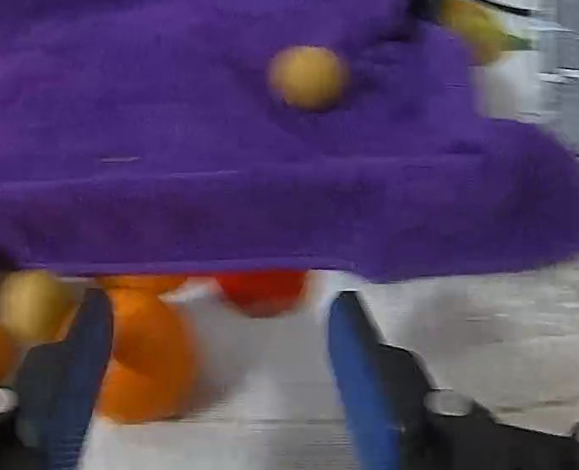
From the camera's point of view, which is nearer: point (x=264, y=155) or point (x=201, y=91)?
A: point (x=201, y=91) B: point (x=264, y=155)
B

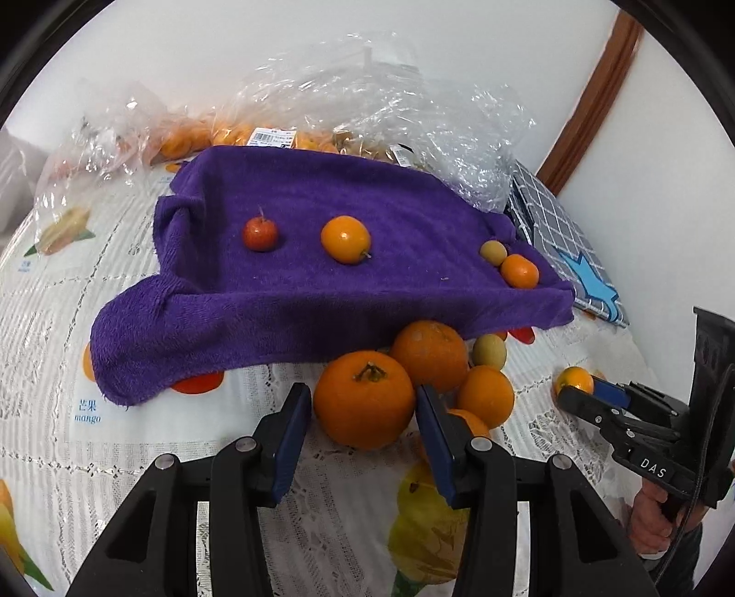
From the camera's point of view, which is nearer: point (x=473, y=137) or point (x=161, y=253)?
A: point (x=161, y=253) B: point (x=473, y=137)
A

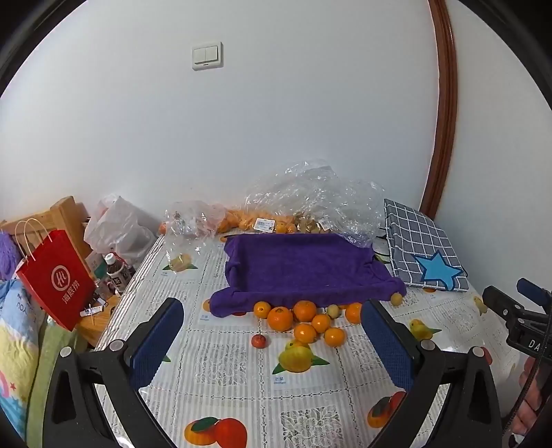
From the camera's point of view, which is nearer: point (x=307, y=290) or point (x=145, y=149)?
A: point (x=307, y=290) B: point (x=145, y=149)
A

